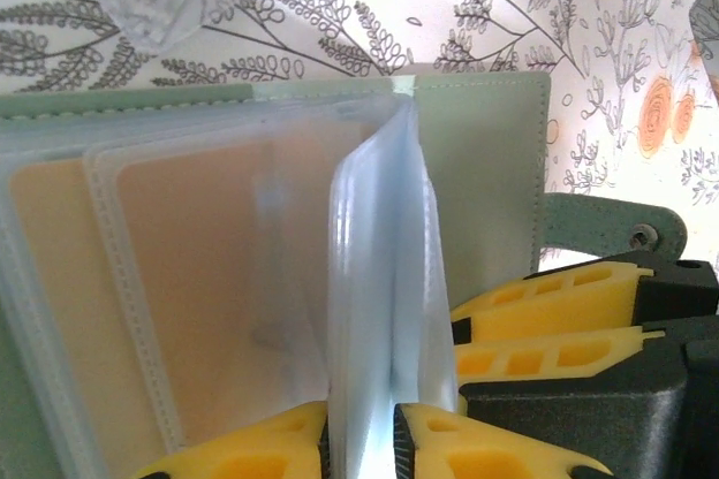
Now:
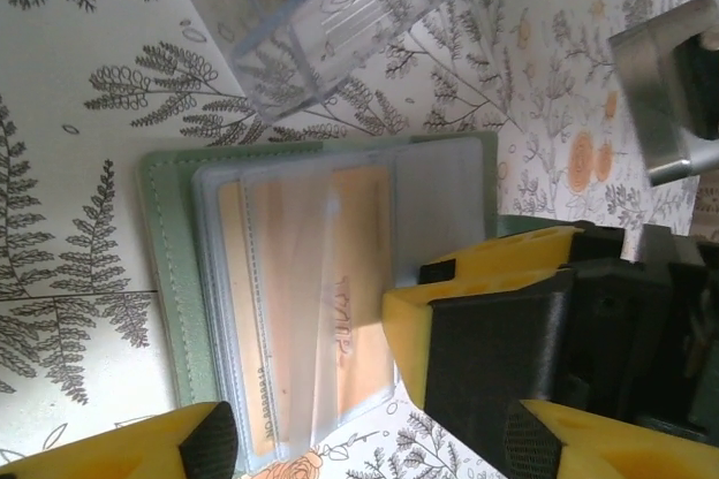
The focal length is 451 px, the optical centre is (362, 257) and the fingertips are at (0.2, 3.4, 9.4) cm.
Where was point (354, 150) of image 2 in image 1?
[313, 100]
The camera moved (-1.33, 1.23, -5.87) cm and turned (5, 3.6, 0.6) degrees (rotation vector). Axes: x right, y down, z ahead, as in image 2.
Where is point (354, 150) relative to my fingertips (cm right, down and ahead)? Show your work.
Same point in image 1: (313, 100)
Lens distortion: small
With the camera's turn undone = (313, 100) rotated by (-5, -3.6, -0.6) degrees = (284, 142)
Disparity in x = 284 − 354 = -70 px
Pixels from centre = 284 − 362 = -78 px
Depth = (focal length × move right − pixels from centre × move ahead) ÷ disparity = (451 × (-1.33) − (-78) × (-5.87)) ÷ (-70) = (-599.83 − 457.86) ÷ (-70) = -1057.69 ÷ (-70) = 15.1 cm
Right of the camera = (x − centre x) × depth ÷ focal length = (354 − 362) × 15.1 ÷ 451 = -0.3 cm
Down from the camera = (y − centre y) × depth ÷ focal length = (150 − 257) × 15.1 ÷ 451 = -3.6 cm
From the fingertips = (right, down, depth) − fingertips = (-0.3, -3.6, 15.1) − (0.2, 3.4, 9.4) = (-0.5, -7.0, 5.7) cm
Between the fingers? no
